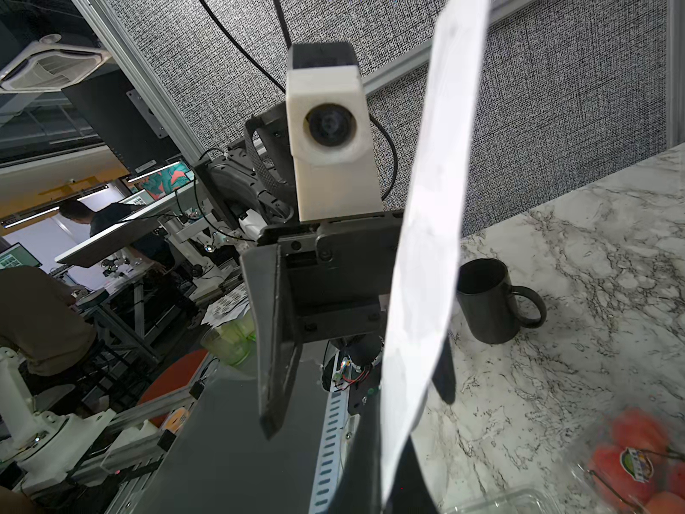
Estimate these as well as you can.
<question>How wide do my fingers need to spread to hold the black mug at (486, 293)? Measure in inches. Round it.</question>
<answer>around 4 inches</answer>
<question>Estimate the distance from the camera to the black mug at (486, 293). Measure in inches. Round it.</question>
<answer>around 16 inches</answer>
